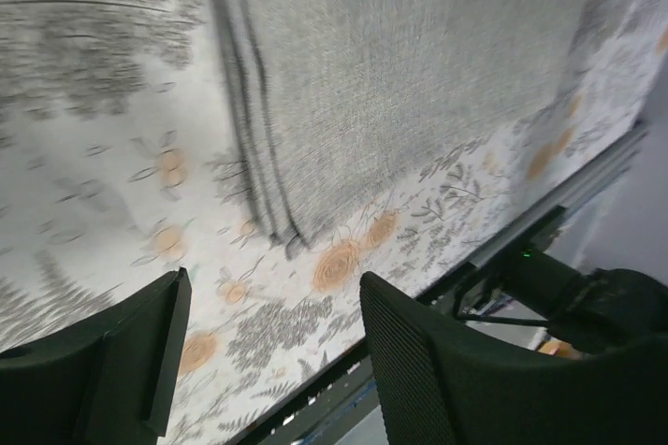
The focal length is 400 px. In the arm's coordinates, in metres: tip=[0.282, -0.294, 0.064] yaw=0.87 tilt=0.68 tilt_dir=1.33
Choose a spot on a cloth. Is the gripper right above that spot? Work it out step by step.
Cloth: pixel (376, 79)
Going straight down, the gripper lands at: (207, 215)
Gap right in the picture ≈ 0.096 m
Gap up in the picture ≈ 0.048 m
Picture right, in the arm's axes = (cos(yaw), sin(yaw)) = (cos(0.87), sin(0.87)) = (0.645, 0.764)
Picture up, in the arm's axes = (-sin(yaw), cos(yaw)) = (-0.764, 0.645)
Move = gap right × picture right + gap up × picture up = 0.096 × (0.645, 0.764) + 0.048 × (-0.764, 0.645) = (0.025, 0.104) m
New position = tip + move = (0.282, -0.294) + (0.025, 0.104) = (0.307, -0.190) m
Distance to move = √(0.025² + 0.104²) = 0.107 m
Lined up (within 0.02 m)? 0.107 ≥ 0.02, so no
